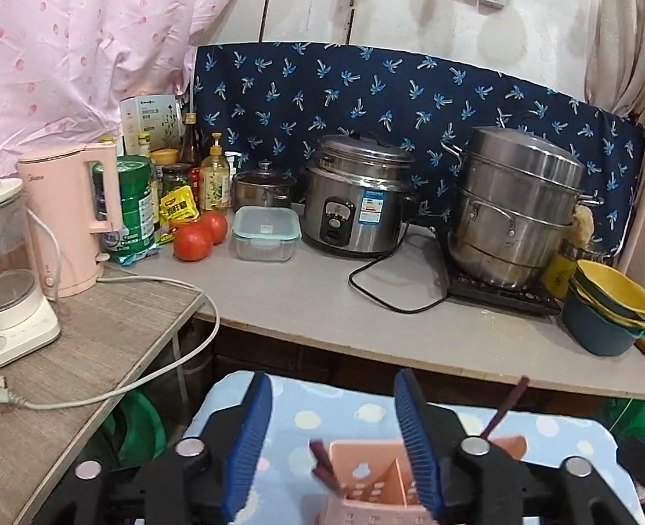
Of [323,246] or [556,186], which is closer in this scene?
[556,186]

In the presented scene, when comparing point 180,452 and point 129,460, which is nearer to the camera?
point 180,452

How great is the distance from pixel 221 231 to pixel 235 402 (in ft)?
1.451

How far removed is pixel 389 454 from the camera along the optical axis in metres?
0.272

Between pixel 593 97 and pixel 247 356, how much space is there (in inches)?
51.15

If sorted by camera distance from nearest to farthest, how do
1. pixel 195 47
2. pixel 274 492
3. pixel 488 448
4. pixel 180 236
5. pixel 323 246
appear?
1. pixel 488 448
2. pixel 274 492
3. pixel 180 236
4. pixel 323 246
5. pixel 195 47

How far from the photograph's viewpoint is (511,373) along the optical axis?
0.525 metres

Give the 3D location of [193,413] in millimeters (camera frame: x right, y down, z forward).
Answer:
(-293, 334, 714)

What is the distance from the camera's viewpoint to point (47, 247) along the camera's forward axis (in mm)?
447

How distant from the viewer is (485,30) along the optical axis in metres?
0.863

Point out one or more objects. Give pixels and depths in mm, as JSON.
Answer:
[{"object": "backsplash fabric", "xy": [389, 88], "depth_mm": 907}, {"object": "pink slotted utensil caddy", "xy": [378, 518], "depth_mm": 221}]

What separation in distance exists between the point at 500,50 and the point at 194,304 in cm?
111.3

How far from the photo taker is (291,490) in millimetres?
347

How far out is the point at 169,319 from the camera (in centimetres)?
50.2

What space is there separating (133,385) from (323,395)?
267 mm

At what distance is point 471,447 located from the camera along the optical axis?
69mm

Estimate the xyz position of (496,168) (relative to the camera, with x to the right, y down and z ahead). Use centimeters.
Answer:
(34.0, -18.8, 62.7)

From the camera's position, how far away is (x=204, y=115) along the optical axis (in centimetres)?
105.1
